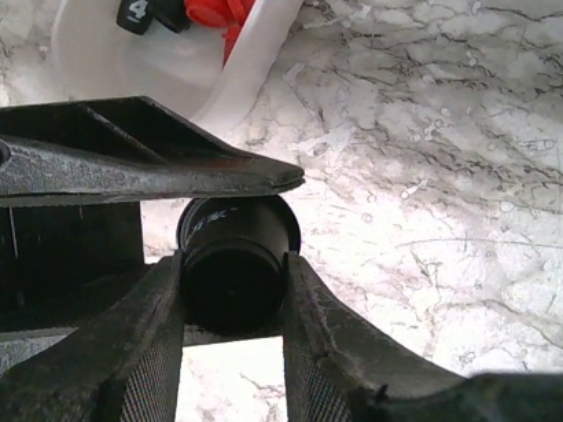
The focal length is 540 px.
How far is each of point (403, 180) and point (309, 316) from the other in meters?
0.251

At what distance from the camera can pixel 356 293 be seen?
1.136ft

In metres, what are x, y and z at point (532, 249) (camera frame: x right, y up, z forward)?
(0.138, -0.021, 0.307)

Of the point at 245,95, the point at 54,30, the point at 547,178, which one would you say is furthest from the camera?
the point at 54,30

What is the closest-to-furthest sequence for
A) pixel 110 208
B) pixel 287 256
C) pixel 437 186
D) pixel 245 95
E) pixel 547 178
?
pixel 287 256
pixel 110 208
pixel 547 178
pixel 437 186
pixel 245 95

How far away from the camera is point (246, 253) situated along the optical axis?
0.411ft

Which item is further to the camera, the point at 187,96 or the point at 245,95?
the point at 187,96

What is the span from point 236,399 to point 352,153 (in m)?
0.188

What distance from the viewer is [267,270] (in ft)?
0.418

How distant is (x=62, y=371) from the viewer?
7.1 cm

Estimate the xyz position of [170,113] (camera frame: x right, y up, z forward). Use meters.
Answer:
(-0.037, 0.032, 0.176)

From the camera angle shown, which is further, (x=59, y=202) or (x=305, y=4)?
(x=305, y=4)

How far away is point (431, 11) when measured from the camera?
336mm

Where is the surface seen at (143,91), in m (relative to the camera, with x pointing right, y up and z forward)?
(-0.110, 0.096, 0.423)

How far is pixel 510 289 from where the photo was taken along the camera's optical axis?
310mm

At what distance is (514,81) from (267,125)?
15.7cm

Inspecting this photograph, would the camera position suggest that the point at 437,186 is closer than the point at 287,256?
No

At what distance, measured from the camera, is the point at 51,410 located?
0.043 metres

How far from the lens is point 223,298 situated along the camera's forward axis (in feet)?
0.423

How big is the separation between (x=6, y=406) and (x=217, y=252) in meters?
0.088

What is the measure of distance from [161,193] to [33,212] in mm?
59

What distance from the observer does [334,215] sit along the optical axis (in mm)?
355

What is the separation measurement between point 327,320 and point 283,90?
11.70 inches
